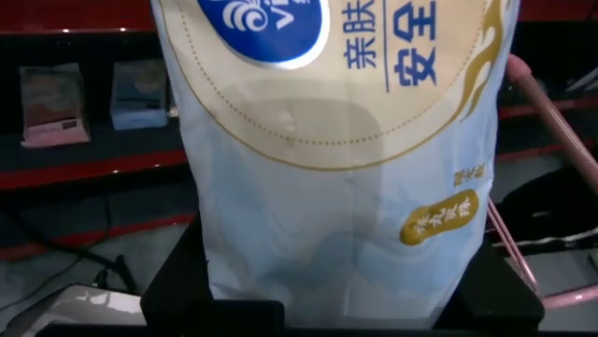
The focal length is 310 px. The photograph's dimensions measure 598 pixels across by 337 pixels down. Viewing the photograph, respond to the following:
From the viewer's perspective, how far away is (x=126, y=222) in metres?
1.046

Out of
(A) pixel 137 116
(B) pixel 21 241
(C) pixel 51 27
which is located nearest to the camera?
(C) pixel 51 27

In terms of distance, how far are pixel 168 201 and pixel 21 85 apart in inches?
20.57

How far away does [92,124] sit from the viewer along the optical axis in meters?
0.724

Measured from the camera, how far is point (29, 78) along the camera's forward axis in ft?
2.335

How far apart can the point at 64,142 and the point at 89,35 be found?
0.418 metres

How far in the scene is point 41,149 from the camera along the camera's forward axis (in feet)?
2.251

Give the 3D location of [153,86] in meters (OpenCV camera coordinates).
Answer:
(-0.353, -0.204, 0.754)

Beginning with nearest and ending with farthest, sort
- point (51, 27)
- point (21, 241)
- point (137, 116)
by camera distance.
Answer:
point (51, 27), point (137, 116), point (21, 241)

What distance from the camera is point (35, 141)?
0.669 meters

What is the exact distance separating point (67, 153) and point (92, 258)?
55.6 centimetres

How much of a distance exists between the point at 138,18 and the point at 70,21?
76mm

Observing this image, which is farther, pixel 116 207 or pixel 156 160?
pixel 116 207

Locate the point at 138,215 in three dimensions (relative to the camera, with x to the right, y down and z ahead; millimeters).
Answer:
(-546, 163, 1056)

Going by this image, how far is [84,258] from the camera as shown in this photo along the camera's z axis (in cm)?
107.0

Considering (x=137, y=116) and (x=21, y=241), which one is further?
(x=21, y=241)

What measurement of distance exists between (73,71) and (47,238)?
0.594 m

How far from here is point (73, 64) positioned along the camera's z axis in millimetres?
763

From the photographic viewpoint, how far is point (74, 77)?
2.395 ft

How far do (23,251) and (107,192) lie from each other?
0.313 meters

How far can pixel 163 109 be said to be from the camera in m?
0.739

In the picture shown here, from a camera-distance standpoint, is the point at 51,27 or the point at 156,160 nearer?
the point at 51,27

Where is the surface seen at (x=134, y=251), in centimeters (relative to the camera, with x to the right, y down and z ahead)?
(-58.4, 29.8, 109.8)
